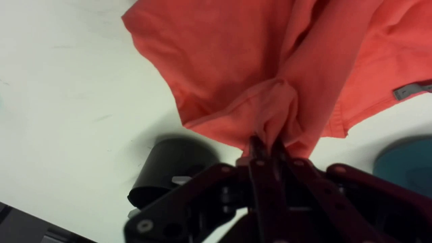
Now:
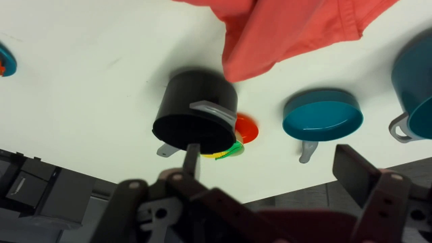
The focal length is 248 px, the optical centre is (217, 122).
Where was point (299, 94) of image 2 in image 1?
hidden
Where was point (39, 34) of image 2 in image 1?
[29, 82]
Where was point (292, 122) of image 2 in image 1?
hidden
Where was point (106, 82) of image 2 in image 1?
[88, 135]
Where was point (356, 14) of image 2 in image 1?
[343, 116]
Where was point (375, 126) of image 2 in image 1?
hidden
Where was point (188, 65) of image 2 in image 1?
[176, 132]
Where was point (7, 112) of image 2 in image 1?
out of view
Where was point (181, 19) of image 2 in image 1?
hidden
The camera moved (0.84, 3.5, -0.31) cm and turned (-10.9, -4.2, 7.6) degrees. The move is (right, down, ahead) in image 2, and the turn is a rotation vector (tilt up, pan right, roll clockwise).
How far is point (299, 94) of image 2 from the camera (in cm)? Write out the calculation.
Same point in image 1: hidden, so can't triangulate
Estimated depth ≈ 37.9 cm
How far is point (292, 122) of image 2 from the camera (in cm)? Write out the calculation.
Same point in image 1: hidden, so can't triangulate
Estimated depth ≈ 42.6 cm
